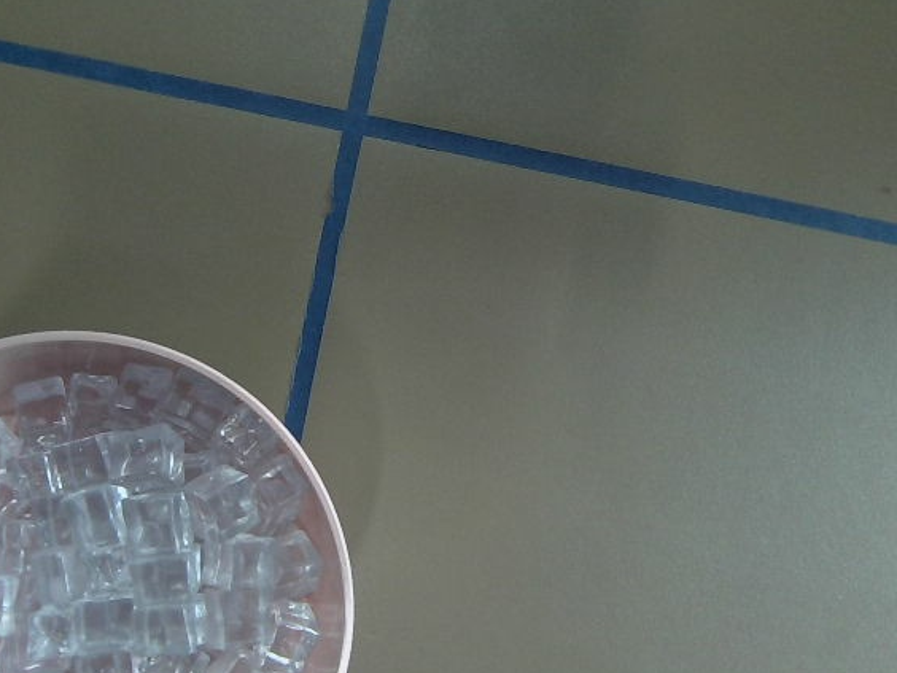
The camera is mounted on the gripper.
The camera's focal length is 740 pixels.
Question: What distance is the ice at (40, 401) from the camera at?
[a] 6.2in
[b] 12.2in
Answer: b

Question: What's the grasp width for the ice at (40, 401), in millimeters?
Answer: 21mm.

